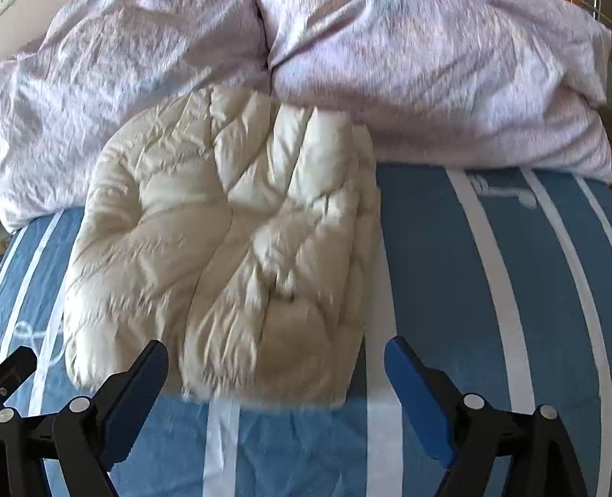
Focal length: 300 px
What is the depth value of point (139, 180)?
23.9 cm or so.
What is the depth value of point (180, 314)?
16.9 cm or so.
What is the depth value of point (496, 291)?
24.6 cm or so.
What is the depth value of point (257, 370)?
15.2 cm or so.
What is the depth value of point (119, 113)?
35.2 cm or so.
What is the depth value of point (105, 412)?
6.0 cm or so.
